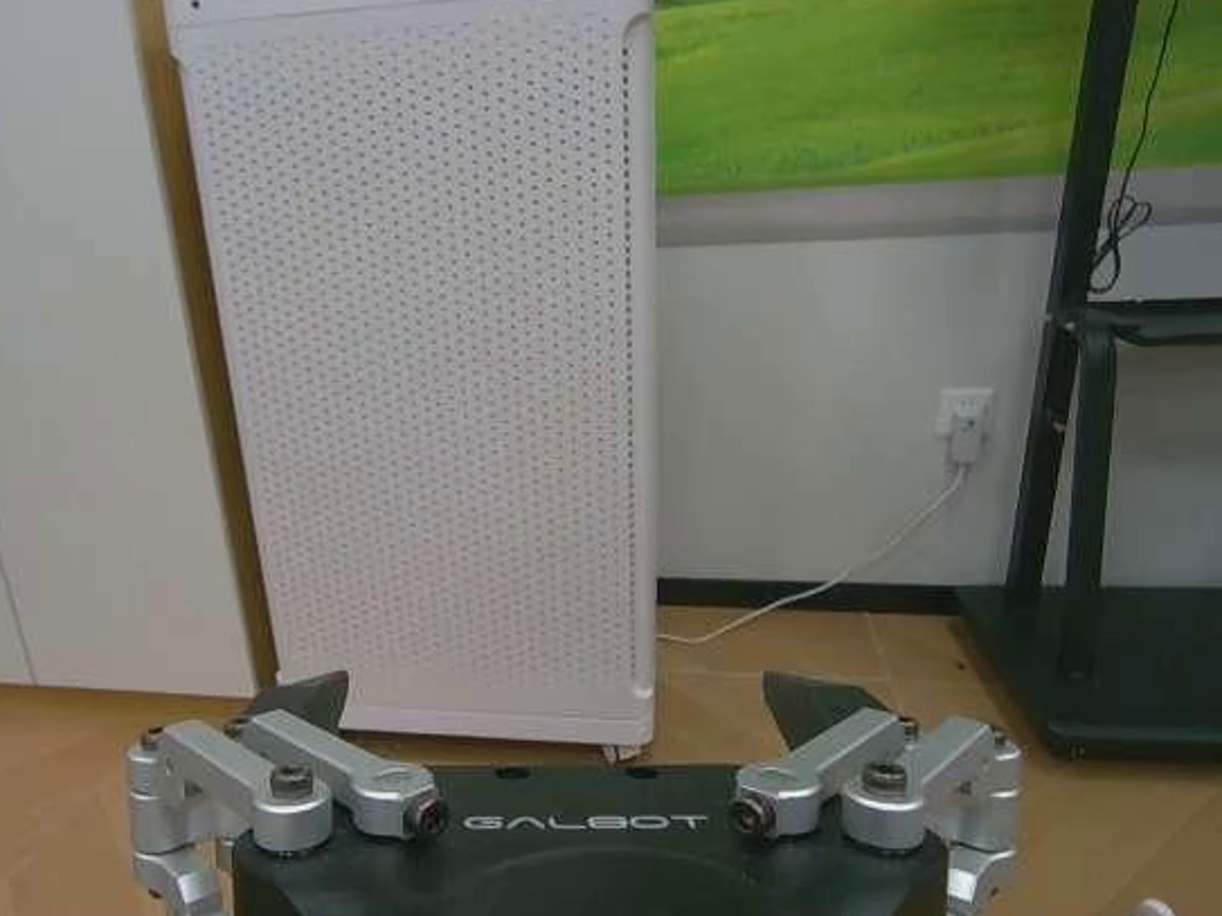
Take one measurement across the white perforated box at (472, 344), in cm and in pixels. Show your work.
Physical size: about 54.3 cm
Endpoints: (229, 347), (652, 342)
Size in the image = sqrt((652 - 229)^2 + (347 - 342)^2) = 423 px
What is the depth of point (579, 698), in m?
1.244
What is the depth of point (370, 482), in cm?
118.1
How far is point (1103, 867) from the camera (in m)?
1.075
